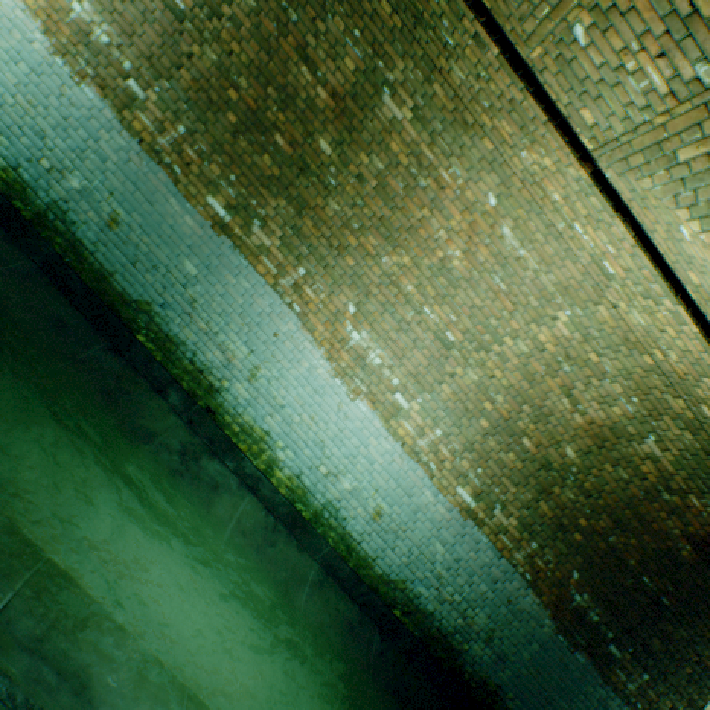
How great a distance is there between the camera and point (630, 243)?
4036 mm

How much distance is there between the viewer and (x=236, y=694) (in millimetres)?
3806

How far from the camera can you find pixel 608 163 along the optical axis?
3734 millimetres

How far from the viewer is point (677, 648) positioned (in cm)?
732

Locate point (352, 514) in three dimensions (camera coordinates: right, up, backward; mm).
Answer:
(-33, -2133, -6560)

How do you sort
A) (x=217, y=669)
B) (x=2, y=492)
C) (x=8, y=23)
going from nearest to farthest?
1. (x=2, y=492)
2. (x=217, y=669)
3. (x=8, y=23)

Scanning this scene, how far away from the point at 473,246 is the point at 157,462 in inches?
168

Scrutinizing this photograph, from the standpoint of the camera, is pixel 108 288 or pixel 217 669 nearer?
pixel 217 669

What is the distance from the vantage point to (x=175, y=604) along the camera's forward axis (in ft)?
13.1

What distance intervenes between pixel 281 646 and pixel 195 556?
128 centimetres

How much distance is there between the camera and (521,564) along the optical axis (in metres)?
6.98

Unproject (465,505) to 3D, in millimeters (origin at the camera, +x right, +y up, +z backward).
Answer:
(1523, -2071, -6780)

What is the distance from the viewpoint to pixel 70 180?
570 cm

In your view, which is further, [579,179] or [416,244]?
[416,244]

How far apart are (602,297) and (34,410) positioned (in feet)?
18.2

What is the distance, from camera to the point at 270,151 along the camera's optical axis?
5.87 meters

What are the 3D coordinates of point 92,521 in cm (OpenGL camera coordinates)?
(-208, -132, -383)

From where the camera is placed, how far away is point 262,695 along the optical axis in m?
4.08

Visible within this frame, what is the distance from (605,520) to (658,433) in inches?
66.9

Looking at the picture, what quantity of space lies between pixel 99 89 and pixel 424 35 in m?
3.89

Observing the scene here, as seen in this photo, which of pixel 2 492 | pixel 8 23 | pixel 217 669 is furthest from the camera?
pixel 8 23

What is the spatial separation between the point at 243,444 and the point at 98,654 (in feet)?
11.7

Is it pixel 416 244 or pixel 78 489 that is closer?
pixel 78 489
